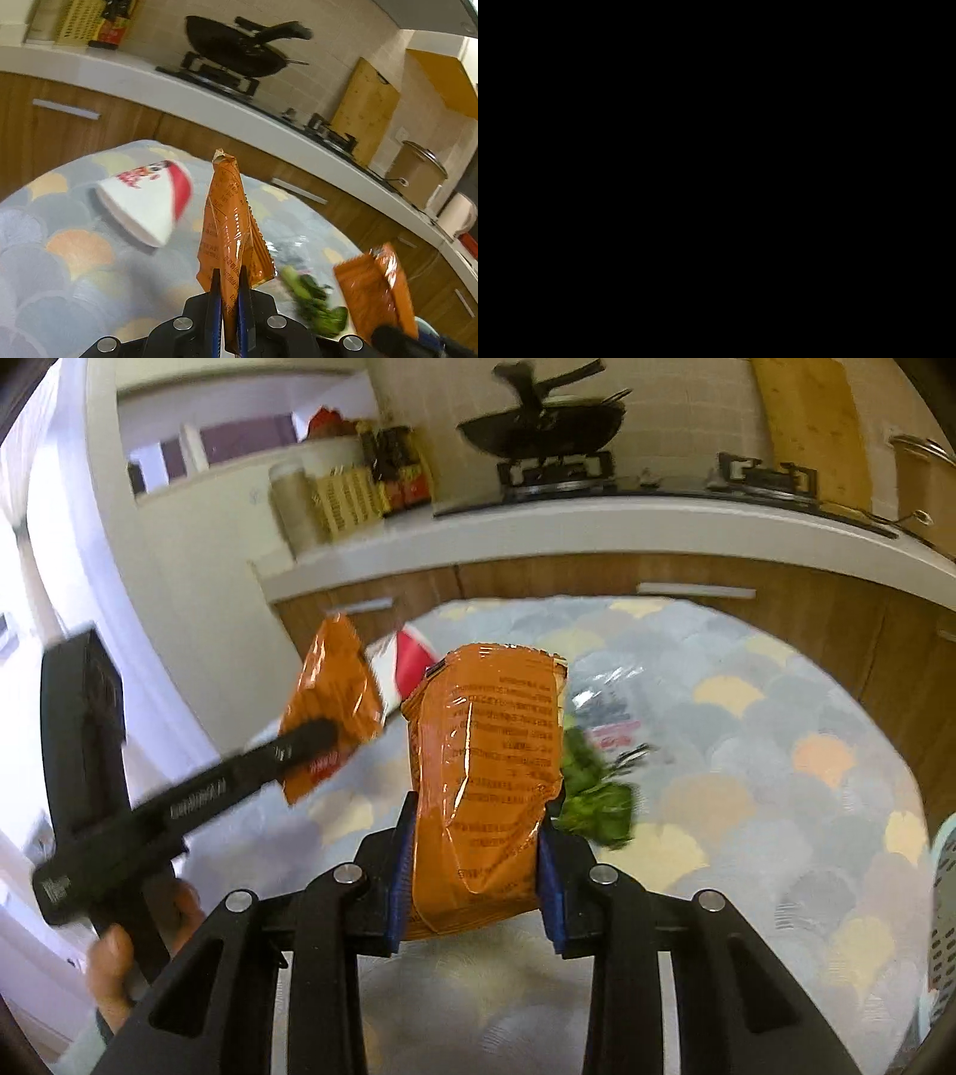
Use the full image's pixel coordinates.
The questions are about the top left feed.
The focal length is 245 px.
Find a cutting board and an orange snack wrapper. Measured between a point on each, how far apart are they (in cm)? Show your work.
Cutting board: at (366, 111), depth ~ 92.4 cm
Orange snack wrapper: at (229, 226), depth ~ 11.1 cm
Difference across the image ~ 78.6 cm
Depth difference = 92.4 - 11.1 = 81.3 cm
Straight-line distance = sqrt(difference across the image**2 + depth difference**2) = sqrt(78.6**2 + 81.3**2) = 113.1 cm
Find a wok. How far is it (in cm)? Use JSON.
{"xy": [243, 47], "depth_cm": 45.6}
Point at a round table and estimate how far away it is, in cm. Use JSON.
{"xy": [33, 290], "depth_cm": 11.7}
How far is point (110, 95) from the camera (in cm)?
32.5
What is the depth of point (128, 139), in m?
0.38
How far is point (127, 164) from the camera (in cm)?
27.3
